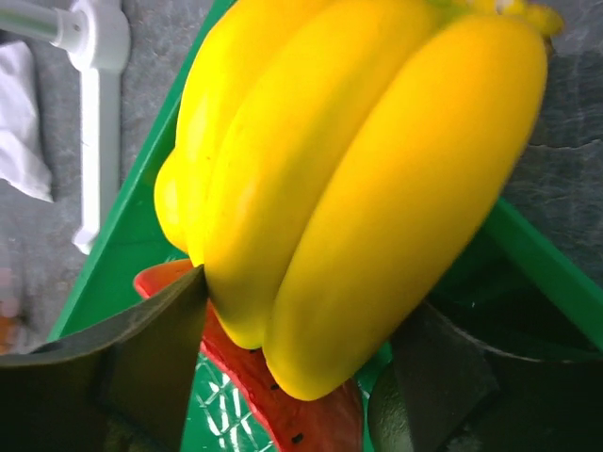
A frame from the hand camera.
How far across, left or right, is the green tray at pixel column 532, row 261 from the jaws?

right by 70 millimetres

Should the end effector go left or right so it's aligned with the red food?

right

